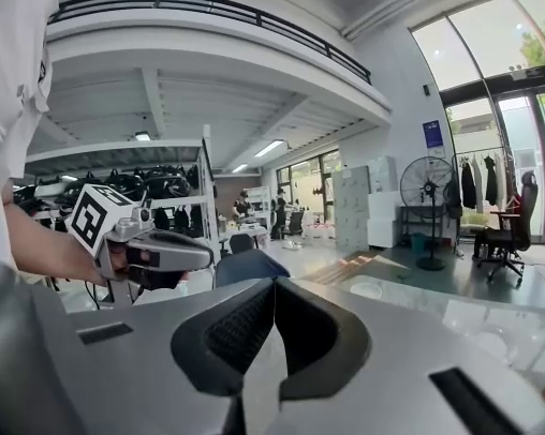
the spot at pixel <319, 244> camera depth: 3.97 m
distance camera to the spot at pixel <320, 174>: 4.42 m
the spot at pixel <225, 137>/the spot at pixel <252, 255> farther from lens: The spot at pixel <225, 137>
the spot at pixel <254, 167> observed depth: 4.88 m
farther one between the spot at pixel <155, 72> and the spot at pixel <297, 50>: The spot at pixel <297, 50>
